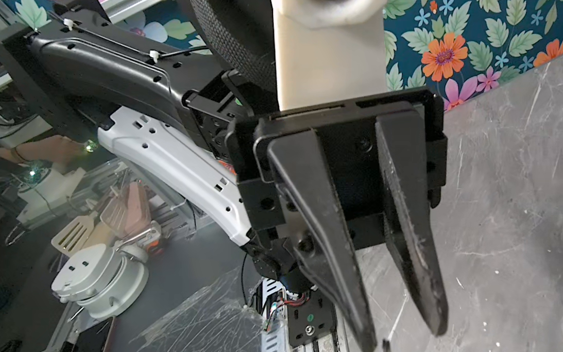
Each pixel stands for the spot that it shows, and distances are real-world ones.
- dist the spot at pixel (495, 324) to the spot at pixel (226, 295): 44.2 centimeters.
- camera depth of the spot at pixel (335, 345): 46.6 centimeters.
- depth of the spot at pixel (305, 182): 13.5 centimeters.
- range to the spot at pixel (545, 100): 54.7 centimeters.
- camera range to the spot at pixel (246, 166): 17.2 centimeters.
- distance the spot at pixel (246, 166) to the spot at pixel (305, 182): 4.4 centimeters.
